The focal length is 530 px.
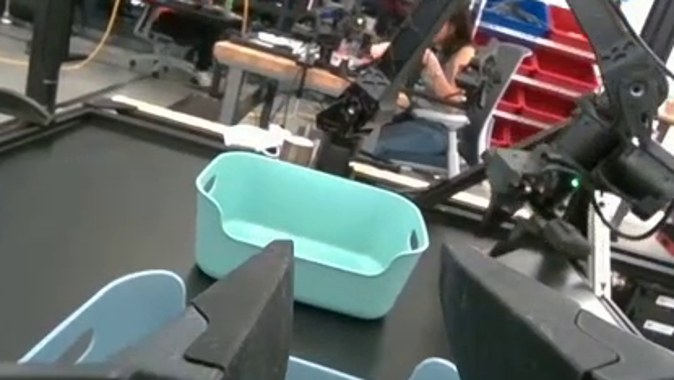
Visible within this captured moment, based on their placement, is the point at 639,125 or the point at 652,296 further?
the point at 652,296

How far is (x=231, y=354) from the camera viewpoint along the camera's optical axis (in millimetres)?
61

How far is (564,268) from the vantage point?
746mm

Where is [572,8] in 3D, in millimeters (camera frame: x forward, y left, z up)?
(587, -263, 203)

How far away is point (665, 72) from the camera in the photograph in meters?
0.550

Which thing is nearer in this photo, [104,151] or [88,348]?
[88,348]

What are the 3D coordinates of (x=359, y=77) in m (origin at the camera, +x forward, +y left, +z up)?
(0.737, -0.031, 0.159)

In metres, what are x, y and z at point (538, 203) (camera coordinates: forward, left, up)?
(0.649, -0.245, -0.016)

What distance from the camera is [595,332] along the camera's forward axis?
69mm

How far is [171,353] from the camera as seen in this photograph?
0.061 m

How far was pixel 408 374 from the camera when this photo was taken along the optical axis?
1.360ft

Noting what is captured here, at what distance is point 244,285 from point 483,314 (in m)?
0.038

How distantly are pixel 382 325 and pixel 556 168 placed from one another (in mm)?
286

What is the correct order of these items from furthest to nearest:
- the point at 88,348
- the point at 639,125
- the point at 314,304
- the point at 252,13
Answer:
1. the point at 252,13
2. the point at 639,125
3. the point at 314,304
4. the point at 88,348

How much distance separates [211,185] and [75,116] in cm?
37.3

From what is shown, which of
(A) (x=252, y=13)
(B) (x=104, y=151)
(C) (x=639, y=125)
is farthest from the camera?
(A) (x=252, y=13)

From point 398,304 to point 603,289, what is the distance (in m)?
0.336

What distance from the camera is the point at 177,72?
373.7 centimetres

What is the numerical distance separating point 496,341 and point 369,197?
0.506 m

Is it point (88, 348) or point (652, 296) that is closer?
point (88, 348)

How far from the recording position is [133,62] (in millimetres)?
3737

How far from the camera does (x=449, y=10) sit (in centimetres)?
67.2

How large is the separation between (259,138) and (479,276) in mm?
768
